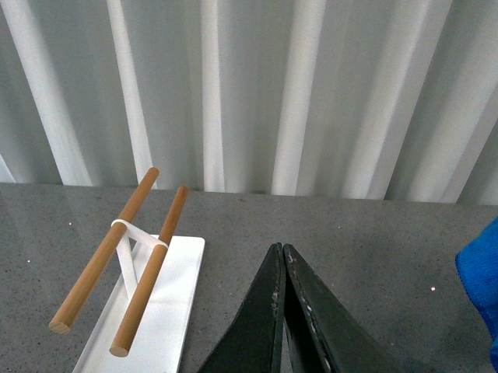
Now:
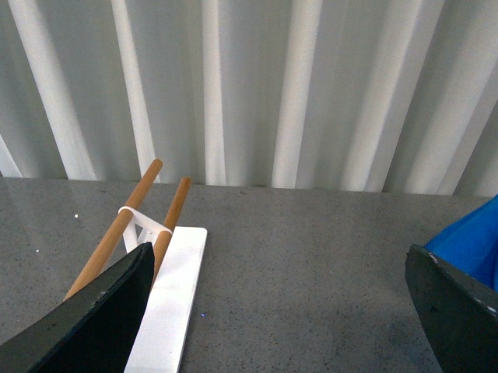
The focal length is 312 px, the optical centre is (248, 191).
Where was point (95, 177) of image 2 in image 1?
[90, 182]
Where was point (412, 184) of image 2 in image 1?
[414, 192]
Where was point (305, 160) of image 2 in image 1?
[306, 167]
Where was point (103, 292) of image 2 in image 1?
on the gripper
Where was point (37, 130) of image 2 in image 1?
[31, 134]
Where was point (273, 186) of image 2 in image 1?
[273, 193]
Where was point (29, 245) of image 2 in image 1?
[20, 255]
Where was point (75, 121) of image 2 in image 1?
[70, 126]
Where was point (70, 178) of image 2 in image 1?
[65, 183]
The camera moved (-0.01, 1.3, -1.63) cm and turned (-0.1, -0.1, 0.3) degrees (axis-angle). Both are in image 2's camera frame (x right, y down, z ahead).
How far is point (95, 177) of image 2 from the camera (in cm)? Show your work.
Match in image 1: (90, 182)
Lens distortion: small
Corrected for the turn = (90, 182) rotated by (0.1, 0.1, -0.3) degrees = (91, 182)
Parallax in y = 182 - 177 = 5 px, too small to triangulate
Depth ≈ 66.9 cm
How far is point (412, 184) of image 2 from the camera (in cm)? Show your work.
Match in image 1: (414, 192)
Lens distortion: small
Corrected for the turn = (414, 192) rotated by (0.1, 0.1, -0.3) degrees = (415, 191)
Parallax in y = 191 - 184 = 7 px, too small to triangulate
Depth ≈ 69.8 cm
